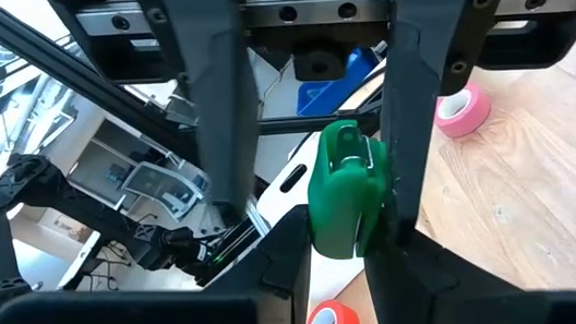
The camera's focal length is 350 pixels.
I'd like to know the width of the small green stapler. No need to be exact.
roughly 21 millimetres

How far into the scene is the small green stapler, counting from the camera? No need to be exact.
roughly 80 millimetres

